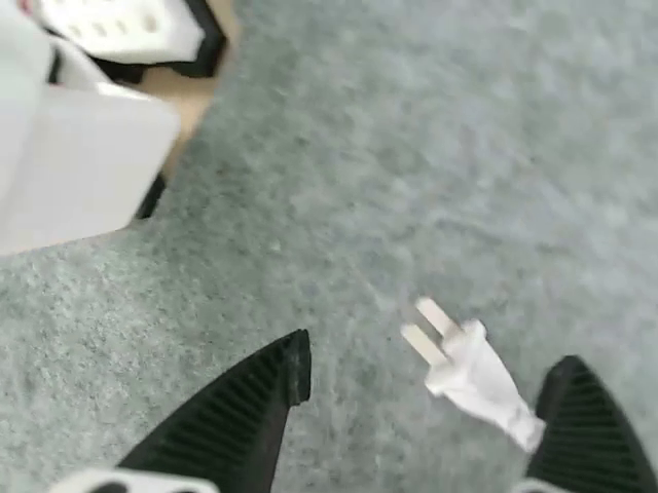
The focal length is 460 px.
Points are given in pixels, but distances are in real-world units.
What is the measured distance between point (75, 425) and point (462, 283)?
0.582 ft

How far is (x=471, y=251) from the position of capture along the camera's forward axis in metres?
0.140

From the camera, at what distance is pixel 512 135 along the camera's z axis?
0.422 ft

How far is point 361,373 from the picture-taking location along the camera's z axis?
0.530 feet

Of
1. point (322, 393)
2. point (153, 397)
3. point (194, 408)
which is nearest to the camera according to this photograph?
point (194, 408)

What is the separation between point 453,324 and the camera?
148 millimetres

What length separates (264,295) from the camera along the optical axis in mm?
162

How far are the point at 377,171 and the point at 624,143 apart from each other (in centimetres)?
6.6

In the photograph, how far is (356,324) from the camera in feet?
0.514

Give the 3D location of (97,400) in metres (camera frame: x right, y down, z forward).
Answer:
(-0.101, 0.064, 0.196)

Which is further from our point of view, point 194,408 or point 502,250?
point 502,250

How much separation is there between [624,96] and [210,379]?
0.163 metres

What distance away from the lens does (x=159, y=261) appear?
169mm

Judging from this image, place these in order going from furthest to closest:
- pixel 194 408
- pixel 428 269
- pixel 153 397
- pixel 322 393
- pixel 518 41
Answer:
pixel 153 397 > pixel 322 393 > pixel 428 269 > pixel 518 41 > pixel 194 408

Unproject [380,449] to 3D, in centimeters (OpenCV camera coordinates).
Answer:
(1.6, 7.3, 16.9)

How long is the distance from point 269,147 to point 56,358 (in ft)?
0.439

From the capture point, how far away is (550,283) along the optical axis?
137mm

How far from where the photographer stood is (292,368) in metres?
0.117

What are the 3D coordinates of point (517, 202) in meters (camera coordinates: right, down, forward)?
(0.052, -0.013, 0.133)

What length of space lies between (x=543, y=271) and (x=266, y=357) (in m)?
0.084

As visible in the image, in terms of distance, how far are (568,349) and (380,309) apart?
58 millimetres

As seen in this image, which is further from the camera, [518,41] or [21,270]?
[21,270]

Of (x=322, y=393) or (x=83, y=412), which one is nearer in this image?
(x=322, y=393)
